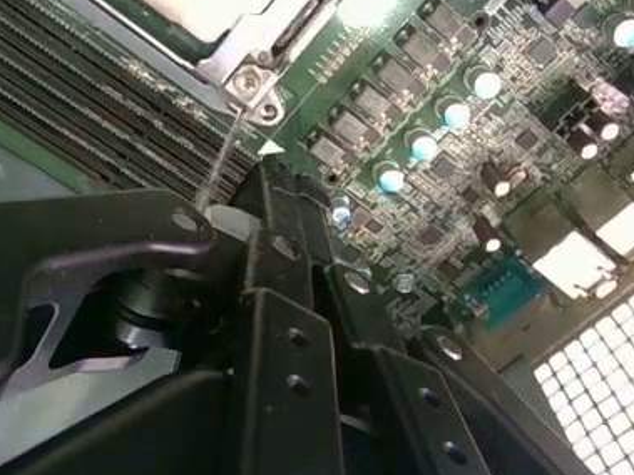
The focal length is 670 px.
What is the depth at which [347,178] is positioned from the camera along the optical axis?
0.227 metres

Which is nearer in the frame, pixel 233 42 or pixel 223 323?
pixel 223 323

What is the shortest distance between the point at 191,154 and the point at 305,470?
0.516 feet

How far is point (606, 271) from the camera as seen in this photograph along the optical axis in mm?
220

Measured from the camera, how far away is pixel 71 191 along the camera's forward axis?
0.217 metres

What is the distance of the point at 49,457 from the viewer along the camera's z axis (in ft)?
0.206

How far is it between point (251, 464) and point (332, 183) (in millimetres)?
166

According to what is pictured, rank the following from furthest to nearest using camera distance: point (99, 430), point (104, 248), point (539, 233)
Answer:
point (539, 233)
point (104, 248)
point (99, 430)

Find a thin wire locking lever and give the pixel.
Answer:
(224,149)

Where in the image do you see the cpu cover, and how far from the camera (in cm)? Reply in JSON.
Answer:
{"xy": [276, 30], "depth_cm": 19.1}

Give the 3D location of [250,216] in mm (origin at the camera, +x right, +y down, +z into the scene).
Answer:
(-14, -4, 134)

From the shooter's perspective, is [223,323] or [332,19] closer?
[223,323]

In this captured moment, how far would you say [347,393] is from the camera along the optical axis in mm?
104

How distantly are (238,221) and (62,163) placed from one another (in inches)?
4.25

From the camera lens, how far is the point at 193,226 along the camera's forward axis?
0.109 metres

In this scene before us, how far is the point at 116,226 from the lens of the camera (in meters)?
0.096

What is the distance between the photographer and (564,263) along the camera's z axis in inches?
8.58

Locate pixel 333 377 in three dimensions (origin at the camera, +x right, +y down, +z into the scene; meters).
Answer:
(0.002, 0.019, 0.089)

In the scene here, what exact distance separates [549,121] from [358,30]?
7.0 cm
